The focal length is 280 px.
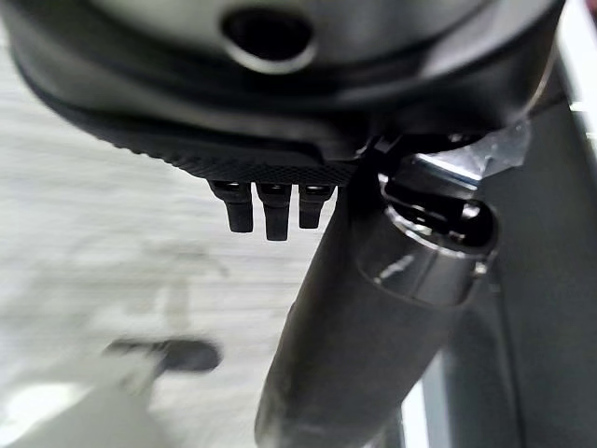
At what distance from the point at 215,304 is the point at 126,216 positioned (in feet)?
0.834

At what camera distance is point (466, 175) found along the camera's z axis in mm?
64

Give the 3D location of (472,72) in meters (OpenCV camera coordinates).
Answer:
(0.025, -0.025, 0.044)

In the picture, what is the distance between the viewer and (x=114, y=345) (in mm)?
521

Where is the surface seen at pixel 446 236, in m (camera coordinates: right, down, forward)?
(0.030, 0.000, 0.065)

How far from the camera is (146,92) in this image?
50mm

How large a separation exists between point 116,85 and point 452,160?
0.221ft

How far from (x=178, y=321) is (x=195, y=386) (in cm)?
13.1

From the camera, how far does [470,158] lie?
6.2cm

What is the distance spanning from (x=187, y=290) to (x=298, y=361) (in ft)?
1.867

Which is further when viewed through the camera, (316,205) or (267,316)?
(267,316)

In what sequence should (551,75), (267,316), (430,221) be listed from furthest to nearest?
(267,316), (551,75), (430,221)

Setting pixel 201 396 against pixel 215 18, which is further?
pixel 201 396

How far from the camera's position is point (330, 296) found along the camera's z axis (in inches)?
3.04

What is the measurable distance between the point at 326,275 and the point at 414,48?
5.4 centimetres

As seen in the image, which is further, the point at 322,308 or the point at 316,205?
the point at 316,205

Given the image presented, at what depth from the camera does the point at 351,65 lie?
0.046 m

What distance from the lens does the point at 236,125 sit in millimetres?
56

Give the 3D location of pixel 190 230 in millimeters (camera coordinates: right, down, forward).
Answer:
(-266, -12, 622)

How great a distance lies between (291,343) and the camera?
9.5cm

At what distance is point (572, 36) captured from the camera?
38.7 centimetres

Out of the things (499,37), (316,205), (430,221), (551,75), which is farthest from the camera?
(551,75)
